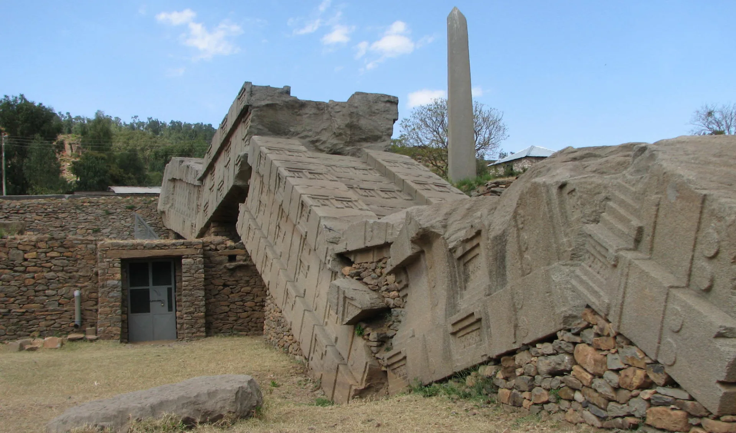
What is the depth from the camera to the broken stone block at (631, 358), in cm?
313.1
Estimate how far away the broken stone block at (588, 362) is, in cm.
337.1
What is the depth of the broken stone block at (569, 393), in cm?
353.5
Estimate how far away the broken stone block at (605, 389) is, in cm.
325.0
